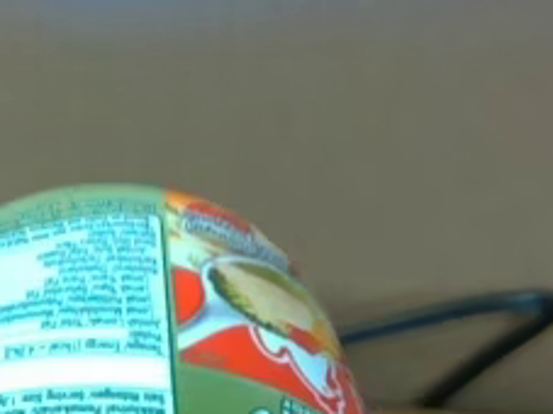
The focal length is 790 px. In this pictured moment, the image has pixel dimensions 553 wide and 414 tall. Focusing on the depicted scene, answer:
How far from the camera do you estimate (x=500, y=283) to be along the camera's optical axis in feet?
0.796

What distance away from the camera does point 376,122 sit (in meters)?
0.209

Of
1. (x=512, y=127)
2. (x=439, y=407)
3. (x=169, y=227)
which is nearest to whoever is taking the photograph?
(x=169, y=227)

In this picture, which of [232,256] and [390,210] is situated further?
[390,210]

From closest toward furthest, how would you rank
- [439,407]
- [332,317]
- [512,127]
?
[512,127] → [332,317] → [439,407]

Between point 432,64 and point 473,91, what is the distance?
13 mm

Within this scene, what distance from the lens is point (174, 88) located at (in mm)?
200

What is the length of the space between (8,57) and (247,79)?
59 mm

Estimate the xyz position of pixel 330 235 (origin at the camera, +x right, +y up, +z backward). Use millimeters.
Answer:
(14, -8, -230)

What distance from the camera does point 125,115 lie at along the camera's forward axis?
0.203 meters

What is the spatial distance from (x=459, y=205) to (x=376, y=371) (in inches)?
2.63

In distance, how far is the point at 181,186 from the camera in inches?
8.55

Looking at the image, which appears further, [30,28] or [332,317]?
[332,317]

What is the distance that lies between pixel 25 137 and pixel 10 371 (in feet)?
0.480

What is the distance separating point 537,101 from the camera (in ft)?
0.682

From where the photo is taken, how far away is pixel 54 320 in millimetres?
76

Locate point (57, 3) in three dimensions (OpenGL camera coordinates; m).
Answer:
(-0.052, 0.048, -0.185)

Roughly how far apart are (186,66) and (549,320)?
13.2 centimetres

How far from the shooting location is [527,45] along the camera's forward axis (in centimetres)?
19.9

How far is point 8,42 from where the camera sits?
0.190 metres

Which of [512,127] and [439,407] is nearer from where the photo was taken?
[512,127]

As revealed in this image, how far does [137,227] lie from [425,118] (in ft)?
0.424

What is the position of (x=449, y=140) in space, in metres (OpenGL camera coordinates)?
(0.041, 0.016, -0.213)
